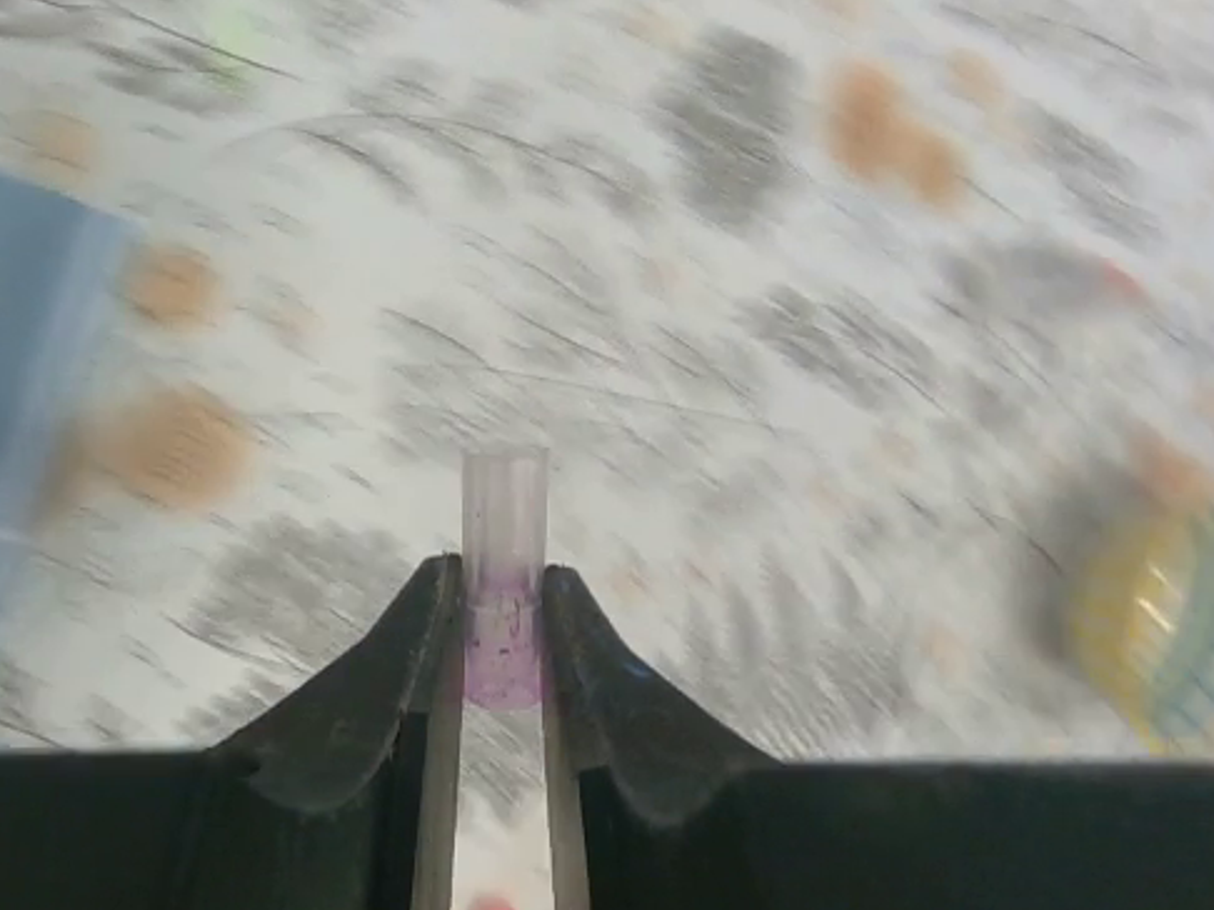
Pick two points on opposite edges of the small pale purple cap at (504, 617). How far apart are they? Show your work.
Real size ≈ 3.8 cm
Opposite edges: (504, 451), (504, 708)
Size in the image = 708 − 451 = 257 px
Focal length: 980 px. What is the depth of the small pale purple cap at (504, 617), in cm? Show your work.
Distance = focal length × real size ÷ size in the image = 980 × 3.8 ÷ 257 = 14.5 cm
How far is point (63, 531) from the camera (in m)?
0.230
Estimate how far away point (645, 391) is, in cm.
31.0
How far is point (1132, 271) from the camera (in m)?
0.438
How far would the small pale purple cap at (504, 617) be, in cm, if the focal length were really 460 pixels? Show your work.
Distance = focal length × real size ÷ size in the image = 460 × 3.8 ÷ 257 = 6.8 cm
